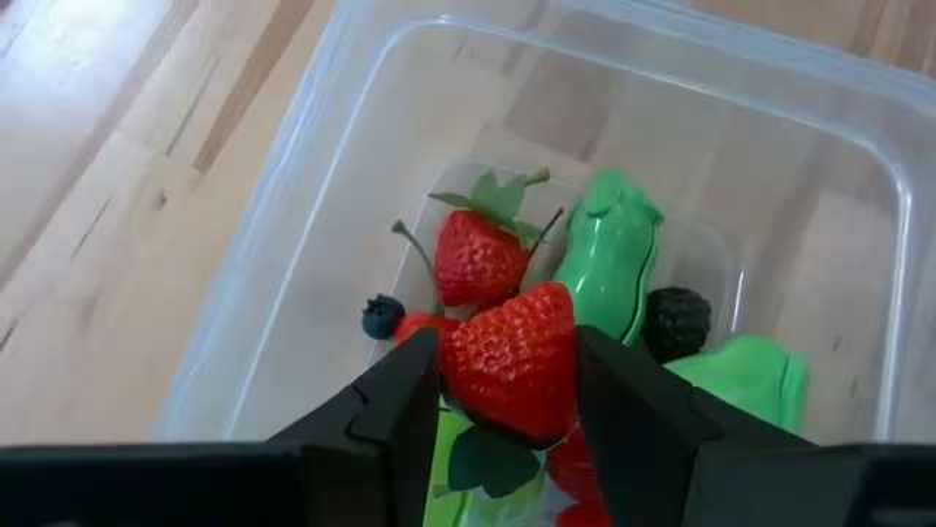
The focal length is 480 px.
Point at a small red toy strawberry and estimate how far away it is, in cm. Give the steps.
Position in the image: (486, 240)
Endpoints: (489, 172), (496, 296)
Size in pixels = √((496 − 489)² + (296 − 172)²) = 124 px
Actual size ≈ 4.2 cm
Depth = focal length × actual size / size in pixels = 480 × 4.2 / 124 = 16.3 cm
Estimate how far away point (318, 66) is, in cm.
19.4
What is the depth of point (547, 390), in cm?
9.7
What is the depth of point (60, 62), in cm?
19.5
